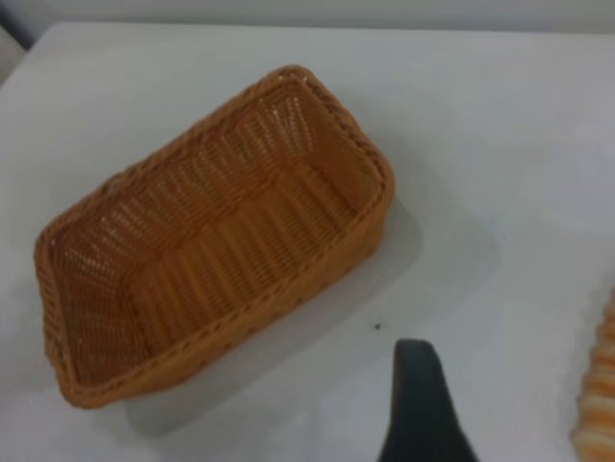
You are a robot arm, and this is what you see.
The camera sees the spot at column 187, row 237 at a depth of 556 mm.
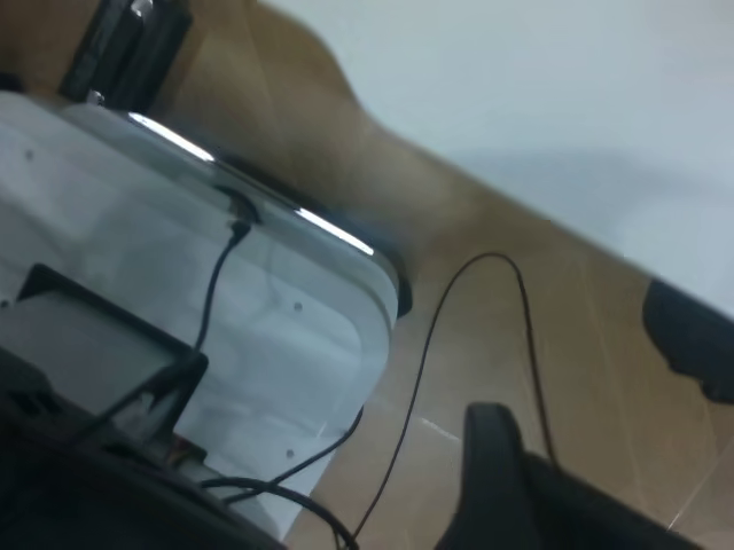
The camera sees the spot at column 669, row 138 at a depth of 326 mm.
